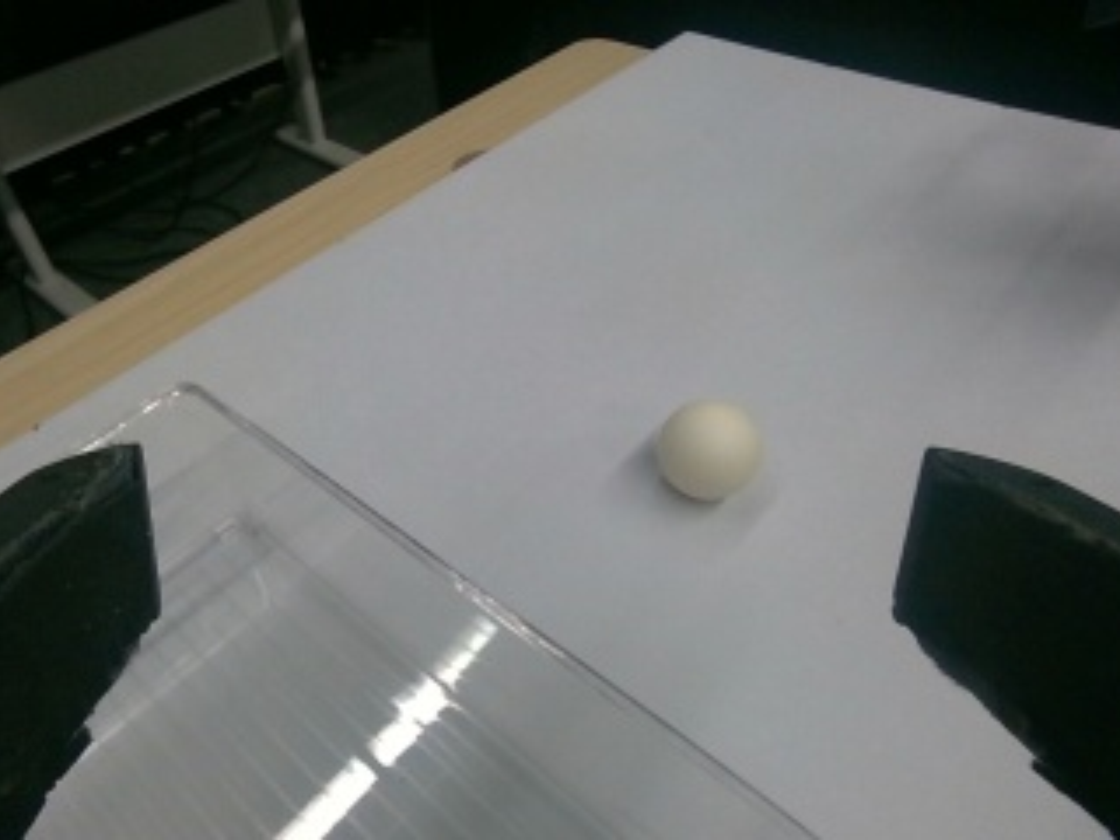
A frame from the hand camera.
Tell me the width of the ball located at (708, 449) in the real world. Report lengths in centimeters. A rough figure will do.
roughly 4 centimetres
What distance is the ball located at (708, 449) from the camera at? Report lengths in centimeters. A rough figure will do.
roughly 29 centimetres
